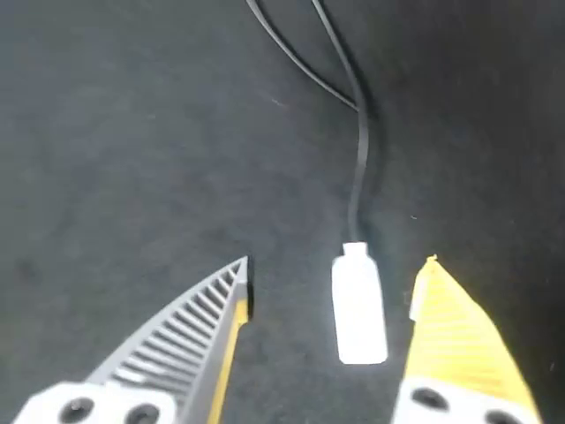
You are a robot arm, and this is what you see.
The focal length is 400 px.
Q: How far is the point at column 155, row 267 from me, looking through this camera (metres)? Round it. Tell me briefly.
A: About 0.24 m from the camera.
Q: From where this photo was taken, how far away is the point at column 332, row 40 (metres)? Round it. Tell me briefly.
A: 0.21 m from the camera.
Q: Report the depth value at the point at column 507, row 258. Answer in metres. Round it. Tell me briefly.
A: Looks like 0.21 m.
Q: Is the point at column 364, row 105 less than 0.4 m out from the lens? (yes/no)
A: yes
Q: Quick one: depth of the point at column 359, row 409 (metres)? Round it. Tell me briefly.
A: I'd estimate 0.23 m.
